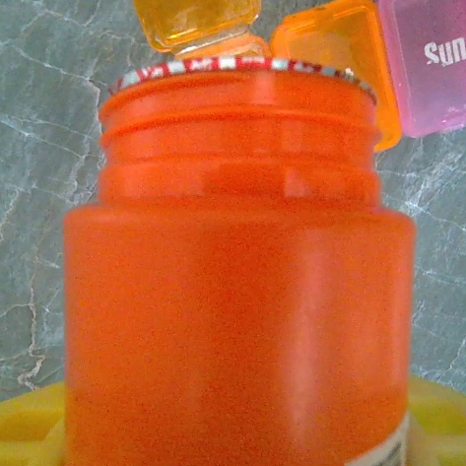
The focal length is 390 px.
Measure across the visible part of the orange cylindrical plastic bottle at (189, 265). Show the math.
Actual size ≈ 5.2 cm
Edge pixels: (65, 265), (412, 265)
Apparent size = 412 - 65 = 347 px
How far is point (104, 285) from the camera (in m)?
0.052
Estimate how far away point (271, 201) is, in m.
0.050
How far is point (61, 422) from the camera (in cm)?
6.5
